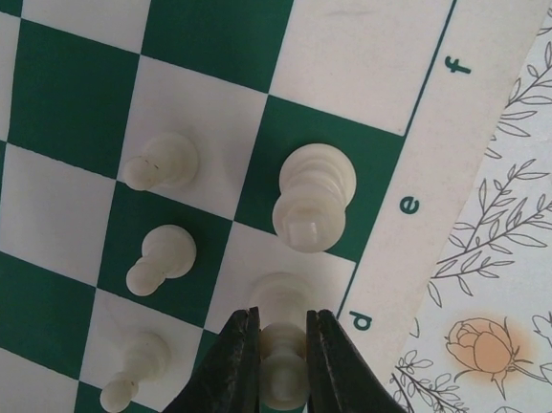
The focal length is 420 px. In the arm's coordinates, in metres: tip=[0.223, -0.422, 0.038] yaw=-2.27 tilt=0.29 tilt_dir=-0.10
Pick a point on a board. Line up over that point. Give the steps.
Board: pixel (58, 97)
Where the gripper would land: (282, 332)
Offset right in the picture ≈ -0.068 m
Offset up in the picture ≈ 0.055 m
Picture right, in the arm's axes = (cos(yaw), sin(yaw)) = (cos(-2.27), sin(-2.27)) = (-0.644, -0.765)
Picture up, in the arm's axes = (-sin(yaw), cos(yaw)) = (0.765, -0.644)
Move = offset right · picture right + offset up · picture up = -0.068 · (-0.644, -0.765) + 0.055 · (0.765, -0.644) = (0.086, 0.017) m
New position = tip + move = (0.223, -0.422) + (0.086, 0.017) = (0.309, -0.405) m
Length of the move = √(0.086² + 0.017²) = 0.088 m
Lined up already (within 0.02 m)? 0.088 ≥ 0.02, so no
